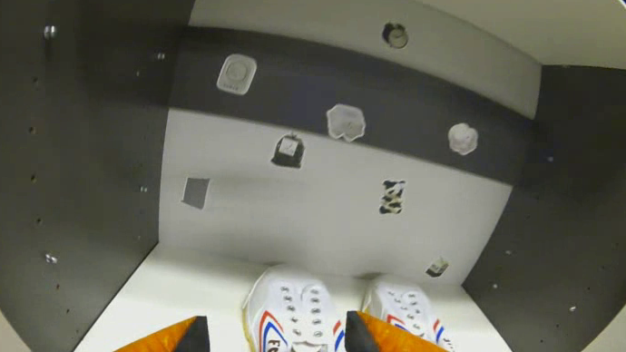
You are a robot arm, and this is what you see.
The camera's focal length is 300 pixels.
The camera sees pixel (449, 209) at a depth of 38.2 centimeters.
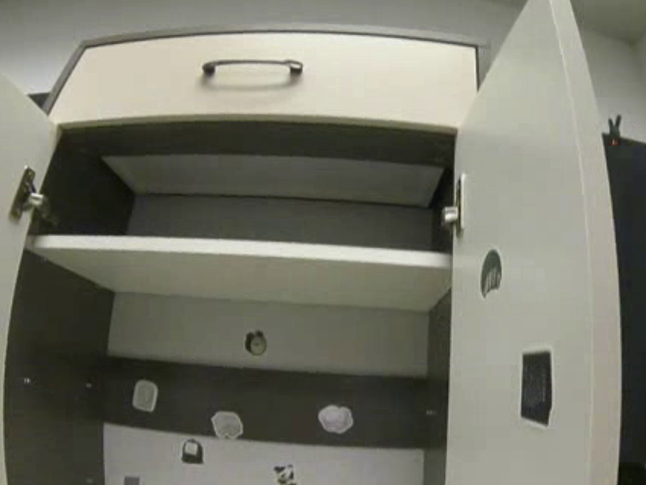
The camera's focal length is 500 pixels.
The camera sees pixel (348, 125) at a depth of 50.8 centimeters.
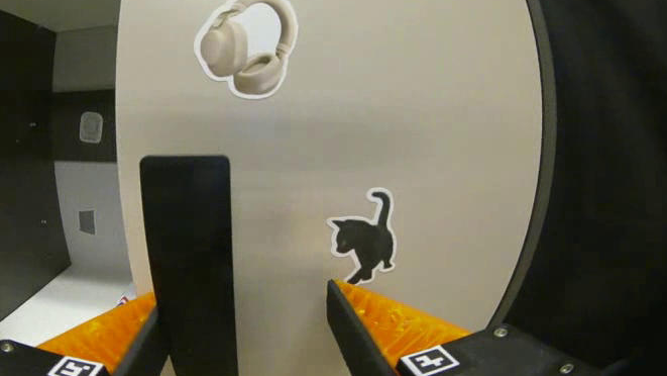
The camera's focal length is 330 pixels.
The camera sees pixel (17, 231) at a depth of 26.1 centimeters.
